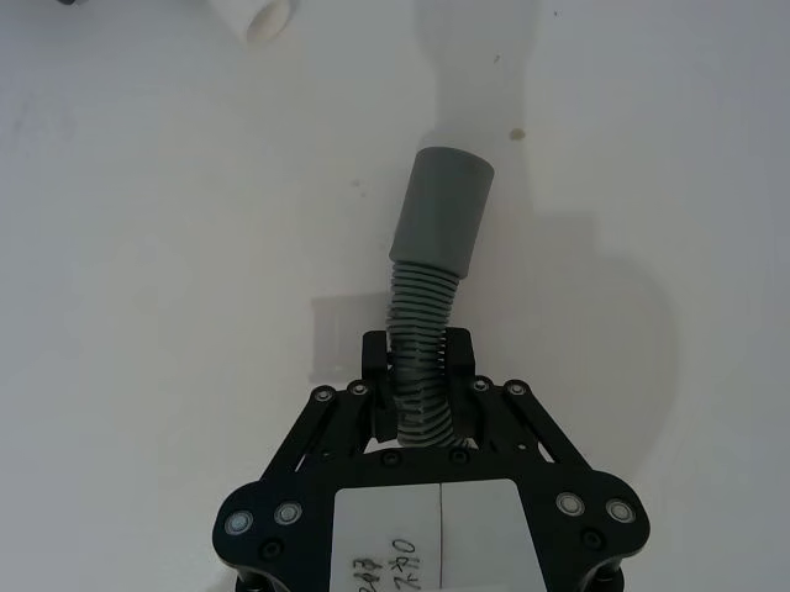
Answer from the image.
Question: What would the plain cuff measure tip to tip? Roughly is fine.
Answer: 4 centimetres

Question: Tell me how wide the plain cuff is. Roughly is fine.
Answer: 3 centimetres

Question: What distance separates the plain cuff from the camera?
1: 8 centimetres
2: 4 centimetres
3: 31 centimetres
4: 16 centimetres
Answer: 4

